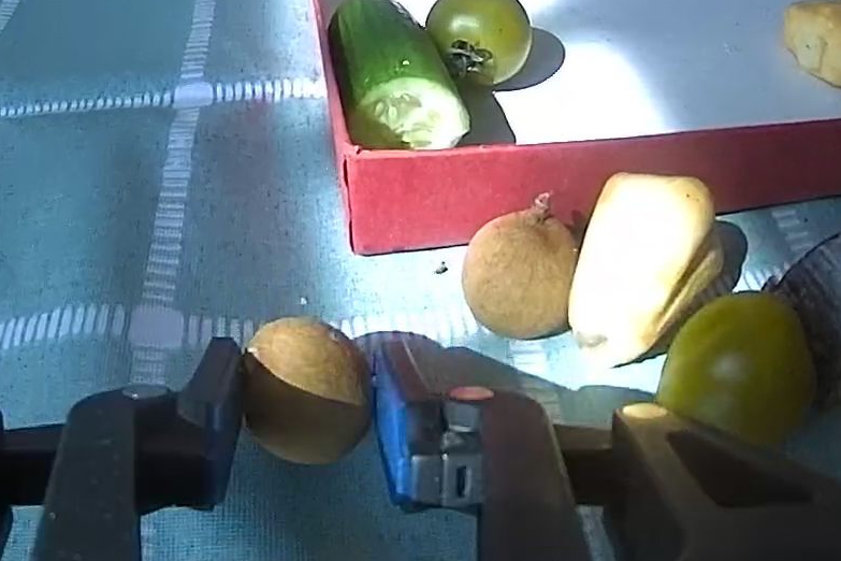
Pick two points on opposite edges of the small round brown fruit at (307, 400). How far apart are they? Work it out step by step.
Actual size ≈ 2.7 cm
Edges: (306, 316), (309, 464)
Size in pixels = √((309 - 306)² + (464 - 316)²) = 148 px
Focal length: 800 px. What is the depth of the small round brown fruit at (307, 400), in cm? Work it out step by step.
Distance from the camera = focal length · actual size / size in pixels = 800 · 2.7 / 148 = 14.6 cm
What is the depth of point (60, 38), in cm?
30.9
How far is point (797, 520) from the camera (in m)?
0.06
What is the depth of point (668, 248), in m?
0.15
